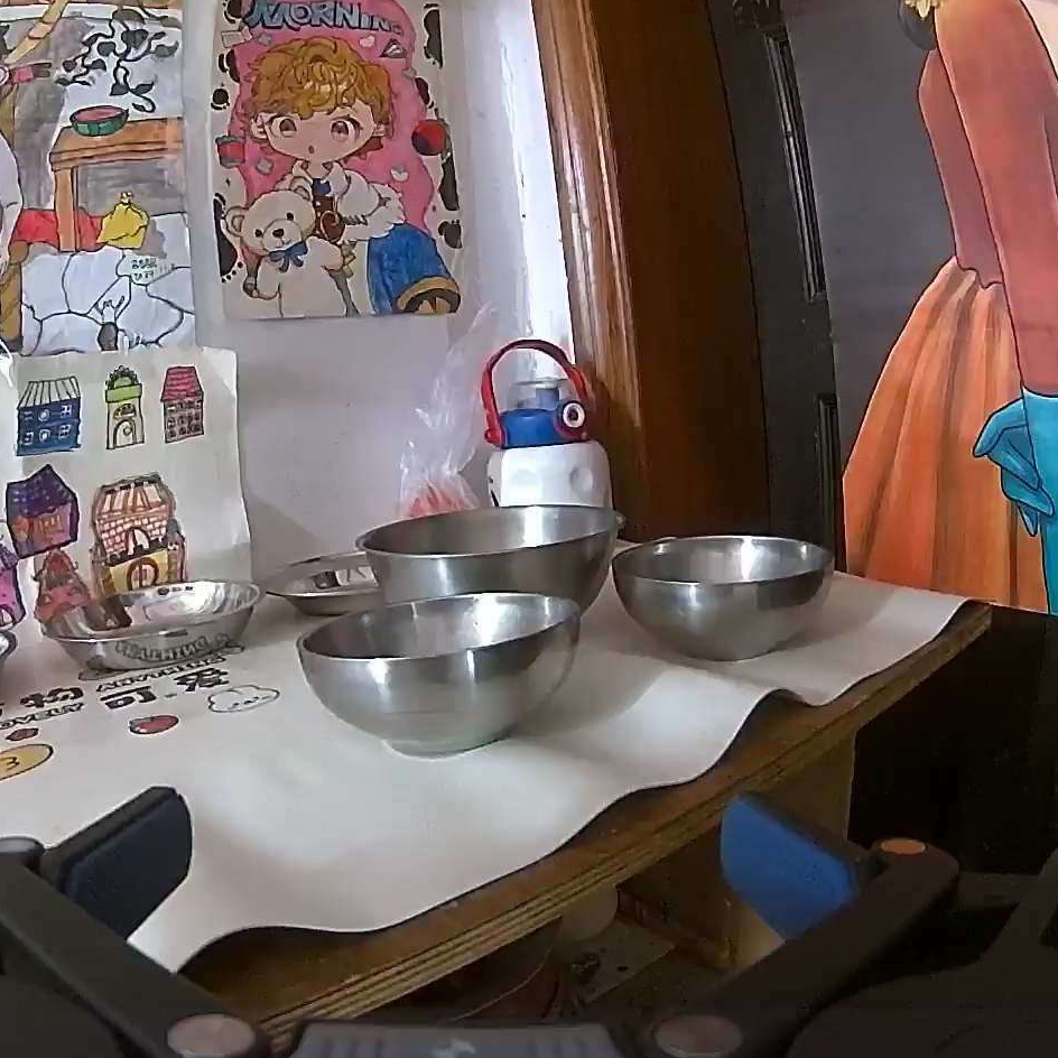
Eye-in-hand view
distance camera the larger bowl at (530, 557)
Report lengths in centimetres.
About 46.2 cm.
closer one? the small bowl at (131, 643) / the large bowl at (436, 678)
The large bowl.
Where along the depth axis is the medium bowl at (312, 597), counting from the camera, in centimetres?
About 60.3 cm.
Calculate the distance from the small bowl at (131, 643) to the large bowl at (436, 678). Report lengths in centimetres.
About 27.7 cm.
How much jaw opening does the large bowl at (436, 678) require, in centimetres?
About 11.0 cm.
